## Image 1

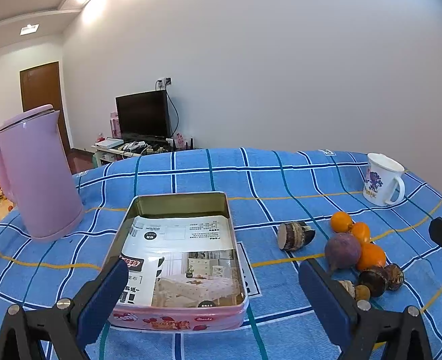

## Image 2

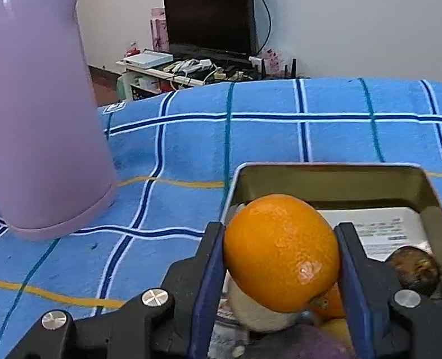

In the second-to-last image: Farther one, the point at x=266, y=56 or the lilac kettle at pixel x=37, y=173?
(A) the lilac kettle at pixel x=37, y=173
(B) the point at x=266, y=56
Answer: B
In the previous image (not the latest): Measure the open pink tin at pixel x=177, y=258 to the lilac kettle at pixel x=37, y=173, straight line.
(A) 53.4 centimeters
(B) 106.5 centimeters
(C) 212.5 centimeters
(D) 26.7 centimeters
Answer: D
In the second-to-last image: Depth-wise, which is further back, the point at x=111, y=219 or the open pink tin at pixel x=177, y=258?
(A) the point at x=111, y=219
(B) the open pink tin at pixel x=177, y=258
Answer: A
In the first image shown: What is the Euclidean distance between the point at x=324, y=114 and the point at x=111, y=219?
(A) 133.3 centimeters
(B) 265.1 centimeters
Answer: A
